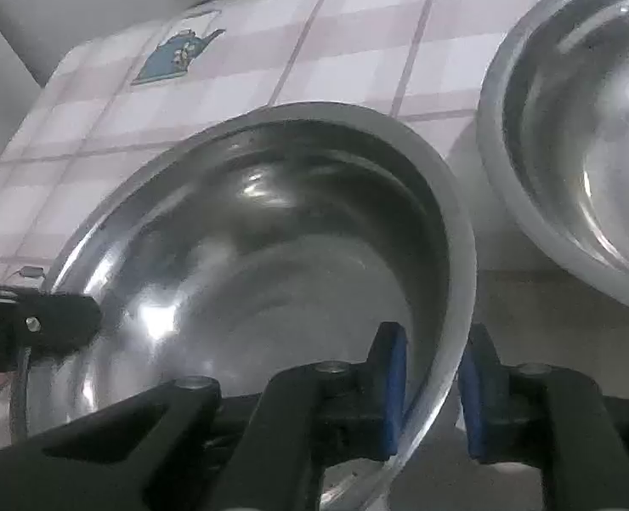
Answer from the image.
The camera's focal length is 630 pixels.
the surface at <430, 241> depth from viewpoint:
166 mm
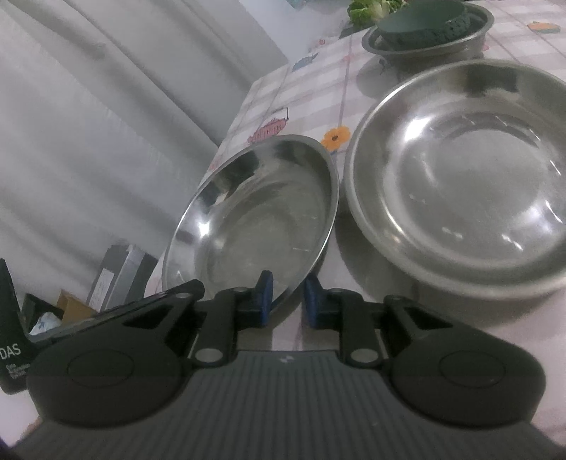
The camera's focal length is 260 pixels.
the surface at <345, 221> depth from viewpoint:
186 mm
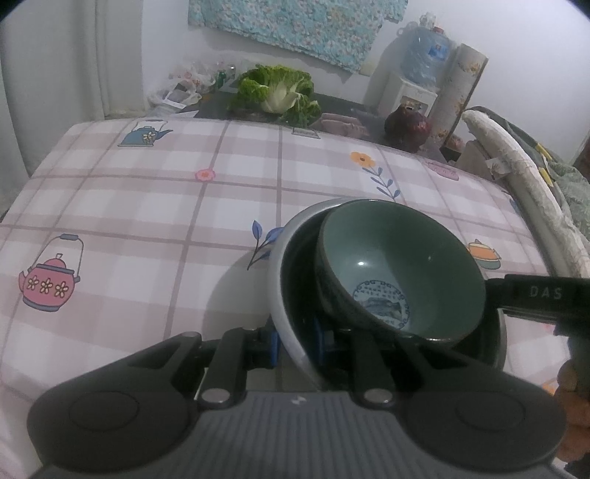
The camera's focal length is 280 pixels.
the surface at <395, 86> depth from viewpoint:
1493 mm
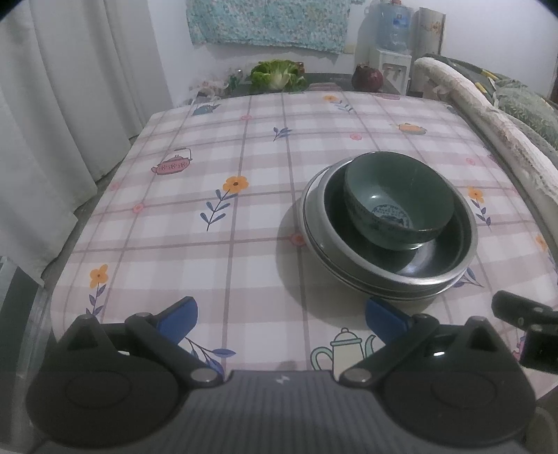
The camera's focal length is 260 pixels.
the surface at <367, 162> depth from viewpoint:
265 mm
